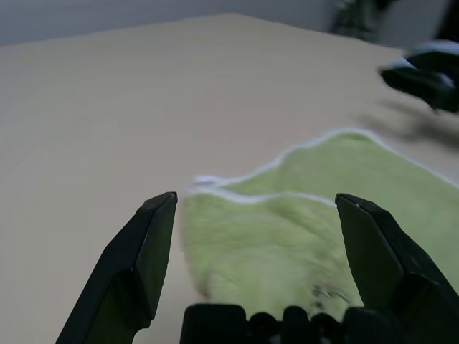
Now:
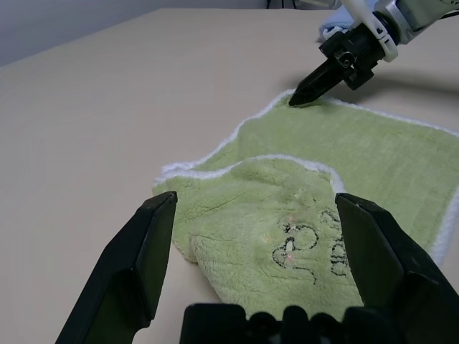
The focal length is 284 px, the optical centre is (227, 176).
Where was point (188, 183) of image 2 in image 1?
[218, 203]
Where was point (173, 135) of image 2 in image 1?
[215, 145]
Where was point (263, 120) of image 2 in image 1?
[312, 153]
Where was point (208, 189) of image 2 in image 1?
[237, 215]
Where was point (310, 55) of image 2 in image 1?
[376, 93]
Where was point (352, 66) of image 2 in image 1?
moved
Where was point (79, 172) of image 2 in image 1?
[113, 160]
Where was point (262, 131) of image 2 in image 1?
[308, 165]
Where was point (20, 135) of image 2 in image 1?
[70, 108]
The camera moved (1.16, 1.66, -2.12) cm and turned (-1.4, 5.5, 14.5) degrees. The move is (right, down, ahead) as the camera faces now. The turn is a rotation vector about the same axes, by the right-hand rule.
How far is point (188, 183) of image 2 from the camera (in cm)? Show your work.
In image 1: (218, 203)
Lens distortion: small
Corrected for the turn = (218, 203) rotated by (1.4, -5.5, -14.5) degrees = (197, 201)
Parallax in y = 201 − 183 = 18 px
Pixels from centre = 201 − 176 = 25 px
Depth = (focal length × move down − pixels from centre × move ahead) / parallax = (284 × 1.66 − 25 × (-2.12)) / 18 = (471.44 − (-53)) / 18 = 524.44 / 18 = 29.1 cm
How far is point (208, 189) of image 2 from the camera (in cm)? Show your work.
In image 1: (237, 215)
Lens distortion: small
Corrected for the turn = (237, 215) rotated by (1.4, -5.5, -14.5) degrees = (219, 208)
Parallax in y = 208 − 189 = 19 px
Pixels from centre = 208 − 176 = 32 px
Depth = (focal length × move down − pixels from centre × move ahead) / parallax = (284 × 1.66 − 32 × (-2.12)) / 19 = (471.44 − (-67.84)) / 19 = 539.28 / 19 = 28.4 cm
